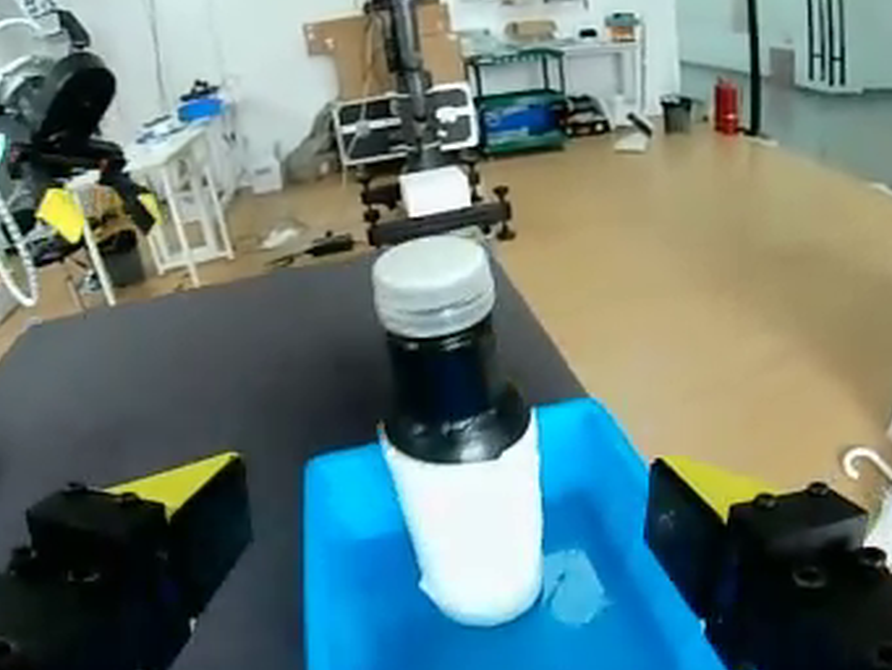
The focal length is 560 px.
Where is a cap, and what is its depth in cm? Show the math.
Position in the image: (435, 289)
Opposite edges: (376, 296), (490, 277)
Apparent size = √((490 − 376)² + (296 − 277)²) = 116 px
Actual size ≈ 3.6 cm
Depth = focal length × actual size ÷ apparent size = 560 × 3.6 ÷ 116 = 17.4 cm
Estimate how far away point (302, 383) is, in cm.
47.4
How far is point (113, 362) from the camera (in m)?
0.524
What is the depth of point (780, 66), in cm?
340.8
